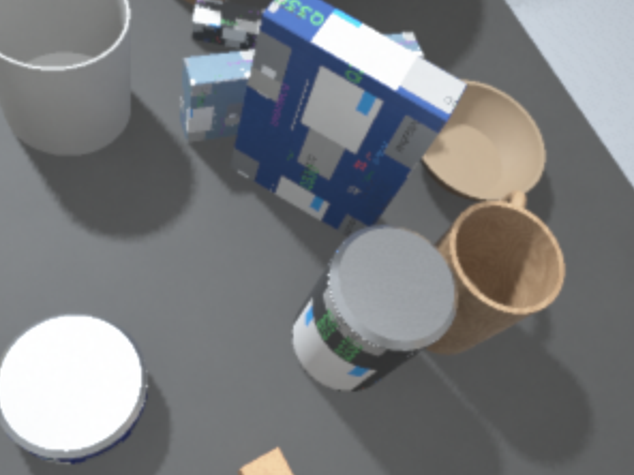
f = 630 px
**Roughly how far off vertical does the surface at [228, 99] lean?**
about 0 degrees

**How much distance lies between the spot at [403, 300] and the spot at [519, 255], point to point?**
about 12.4 cm

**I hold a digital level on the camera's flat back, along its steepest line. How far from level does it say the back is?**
about 29 degrees

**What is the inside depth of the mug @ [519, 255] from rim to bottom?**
about 9.0 cm

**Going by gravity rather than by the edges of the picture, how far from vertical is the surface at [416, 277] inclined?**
about 90 degrees

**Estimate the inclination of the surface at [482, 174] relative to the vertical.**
about 90 degrees

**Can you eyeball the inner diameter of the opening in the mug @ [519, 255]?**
about 6.8 cm

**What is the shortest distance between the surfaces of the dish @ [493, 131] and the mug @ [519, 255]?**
about 1.5 cm

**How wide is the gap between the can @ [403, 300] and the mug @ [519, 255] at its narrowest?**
about 0.8 cm

